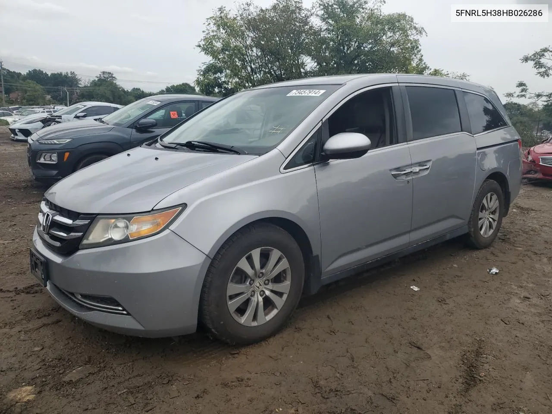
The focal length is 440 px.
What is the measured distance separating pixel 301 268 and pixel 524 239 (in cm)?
363

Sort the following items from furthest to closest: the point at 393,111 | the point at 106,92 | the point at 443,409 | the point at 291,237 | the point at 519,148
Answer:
the point at 106,92, the point at 519,148, the point at 393,111, the point at 291,237, the point at 443,409

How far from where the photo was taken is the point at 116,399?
2244 mm

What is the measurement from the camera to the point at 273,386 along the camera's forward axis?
2.38 meters

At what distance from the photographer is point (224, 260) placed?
2480 millimetres

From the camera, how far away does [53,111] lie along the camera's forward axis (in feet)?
69.6

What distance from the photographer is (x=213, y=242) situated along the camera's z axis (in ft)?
7.96

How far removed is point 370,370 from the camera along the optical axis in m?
2.54

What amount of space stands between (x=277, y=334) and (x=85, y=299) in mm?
1218

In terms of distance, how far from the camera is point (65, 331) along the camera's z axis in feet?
9.44

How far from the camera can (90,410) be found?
216 centimetres

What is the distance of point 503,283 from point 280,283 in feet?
7.48

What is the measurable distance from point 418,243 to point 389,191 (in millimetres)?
718

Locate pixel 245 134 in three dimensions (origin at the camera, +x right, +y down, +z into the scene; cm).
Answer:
(-23, -54, 324)

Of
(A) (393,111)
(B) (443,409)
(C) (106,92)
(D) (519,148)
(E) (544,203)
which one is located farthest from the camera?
(C) (106,92)

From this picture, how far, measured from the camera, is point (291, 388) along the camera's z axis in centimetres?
236

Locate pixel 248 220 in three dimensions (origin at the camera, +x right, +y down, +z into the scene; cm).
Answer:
(-16, 8, 256)

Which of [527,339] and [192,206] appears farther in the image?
[527,339]

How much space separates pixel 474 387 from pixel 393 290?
4.29ft

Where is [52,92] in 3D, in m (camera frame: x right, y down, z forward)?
(-40.03, -20.57, 77.88)

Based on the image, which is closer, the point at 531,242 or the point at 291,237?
the point at 291,237

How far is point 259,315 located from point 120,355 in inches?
34.6

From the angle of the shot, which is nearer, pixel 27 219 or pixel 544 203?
pixel 27 219
